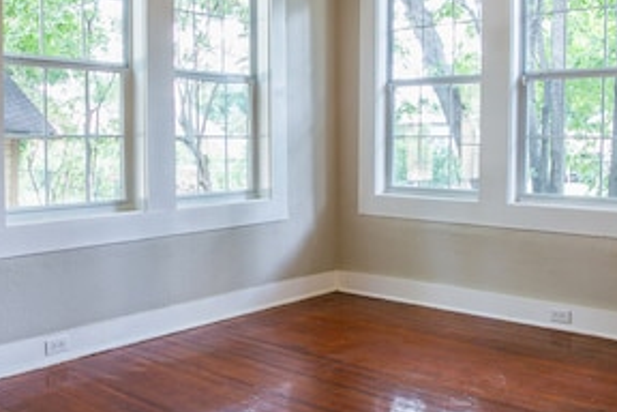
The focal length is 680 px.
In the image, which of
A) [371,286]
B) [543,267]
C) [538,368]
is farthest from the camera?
[371,286]

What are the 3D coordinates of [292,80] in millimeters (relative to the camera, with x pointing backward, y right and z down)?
(-4995, -120, -935)

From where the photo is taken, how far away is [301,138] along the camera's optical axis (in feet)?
16.8

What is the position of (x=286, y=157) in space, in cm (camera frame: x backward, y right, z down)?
(-499, -17, -36)

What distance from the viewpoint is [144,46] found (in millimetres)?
3962

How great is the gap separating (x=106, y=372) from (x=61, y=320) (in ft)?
1.34

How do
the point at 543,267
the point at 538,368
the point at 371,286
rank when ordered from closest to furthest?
the point at 538,368 < the point at 543,267 < the point at 371,286

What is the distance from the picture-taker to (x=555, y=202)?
4457 millimetres

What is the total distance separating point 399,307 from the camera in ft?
16.3

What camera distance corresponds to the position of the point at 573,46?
429cm

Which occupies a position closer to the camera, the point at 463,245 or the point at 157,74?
the point at 157,74

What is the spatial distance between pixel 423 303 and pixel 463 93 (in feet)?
5.08

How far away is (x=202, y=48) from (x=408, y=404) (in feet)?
8.55

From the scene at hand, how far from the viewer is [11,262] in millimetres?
3457

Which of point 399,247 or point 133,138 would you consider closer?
point 133,138

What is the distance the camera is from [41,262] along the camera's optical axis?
358 centimetres

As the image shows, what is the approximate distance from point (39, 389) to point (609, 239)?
10.9 ft

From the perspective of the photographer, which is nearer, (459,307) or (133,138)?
(133,138)

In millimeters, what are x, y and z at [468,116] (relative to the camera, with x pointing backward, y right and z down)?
(-4798, 1126, -636)

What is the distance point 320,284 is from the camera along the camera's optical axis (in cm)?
540

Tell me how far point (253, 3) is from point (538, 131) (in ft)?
7.11

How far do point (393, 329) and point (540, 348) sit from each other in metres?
0.90

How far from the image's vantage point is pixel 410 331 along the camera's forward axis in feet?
14.3
